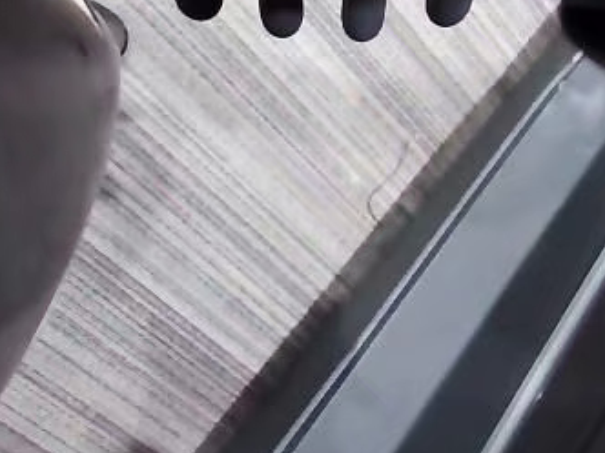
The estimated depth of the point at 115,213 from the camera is 57.7 cm.
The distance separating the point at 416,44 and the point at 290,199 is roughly 25.2 cm.
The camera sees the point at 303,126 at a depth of 63.2 cm.
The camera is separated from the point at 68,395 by 58.9 cm.
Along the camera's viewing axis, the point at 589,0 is 6.3 cm out.
